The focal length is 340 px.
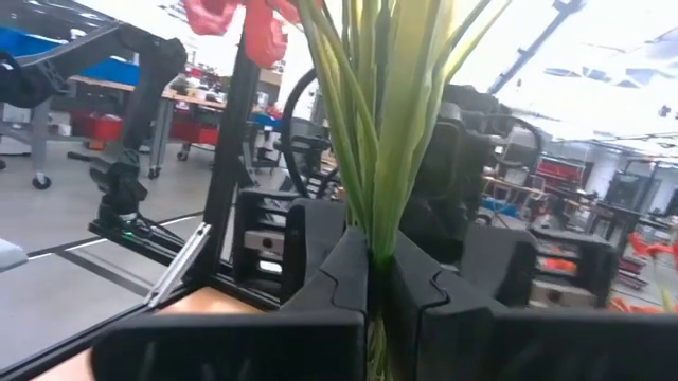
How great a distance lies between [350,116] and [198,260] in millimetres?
565

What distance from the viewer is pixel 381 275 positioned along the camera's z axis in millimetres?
89

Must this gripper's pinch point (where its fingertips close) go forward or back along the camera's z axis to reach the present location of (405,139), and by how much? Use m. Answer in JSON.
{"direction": "back", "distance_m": 0.021}

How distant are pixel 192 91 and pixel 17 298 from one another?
118.68 inches

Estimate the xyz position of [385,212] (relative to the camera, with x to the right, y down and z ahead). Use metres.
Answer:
(0.013, 0.006, 0.092)

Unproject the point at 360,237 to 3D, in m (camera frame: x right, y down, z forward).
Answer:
(0.006, 0.013, 0.095)

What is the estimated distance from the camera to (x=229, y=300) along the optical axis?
574 millimetres

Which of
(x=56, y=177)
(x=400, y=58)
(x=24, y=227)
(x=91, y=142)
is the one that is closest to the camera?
(x=400, y=58)

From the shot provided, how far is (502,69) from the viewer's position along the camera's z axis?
404.2 cm

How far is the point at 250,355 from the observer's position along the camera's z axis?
3.4 centimetres

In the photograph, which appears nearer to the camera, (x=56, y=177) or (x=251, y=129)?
(x=251, y=129)

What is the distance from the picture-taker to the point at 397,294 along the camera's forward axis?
0.249 ft

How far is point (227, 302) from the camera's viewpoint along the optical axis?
1.860 feet

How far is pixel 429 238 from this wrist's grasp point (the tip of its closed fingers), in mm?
71

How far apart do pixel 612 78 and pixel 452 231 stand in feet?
16.738

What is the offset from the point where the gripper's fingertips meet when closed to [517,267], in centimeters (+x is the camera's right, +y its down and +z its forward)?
(6.3, 1.3, 3.0)

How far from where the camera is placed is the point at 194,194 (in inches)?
133.87

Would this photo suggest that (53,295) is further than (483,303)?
Yes

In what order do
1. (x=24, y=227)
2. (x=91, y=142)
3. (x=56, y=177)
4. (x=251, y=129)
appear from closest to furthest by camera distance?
(x=251, y=129)
(x=24, y=227)
(x=56, y=177)
(x=91, y=142)

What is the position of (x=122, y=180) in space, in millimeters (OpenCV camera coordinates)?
(-428, -21, 677)

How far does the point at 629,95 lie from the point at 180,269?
5.156 m

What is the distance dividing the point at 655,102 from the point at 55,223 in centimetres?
589.1

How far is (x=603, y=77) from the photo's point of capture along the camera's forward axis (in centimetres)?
397.6

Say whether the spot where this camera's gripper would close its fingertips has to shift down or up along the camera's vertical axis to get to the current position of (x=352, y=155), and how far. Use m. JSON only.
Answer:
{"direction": "up", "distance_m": 0.029}

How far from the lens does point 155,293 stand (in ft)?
1.705

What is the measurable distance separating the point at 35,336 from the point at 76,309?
0.199 metres

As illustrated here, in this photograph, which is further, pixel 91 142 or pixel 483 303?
pixel 91 142
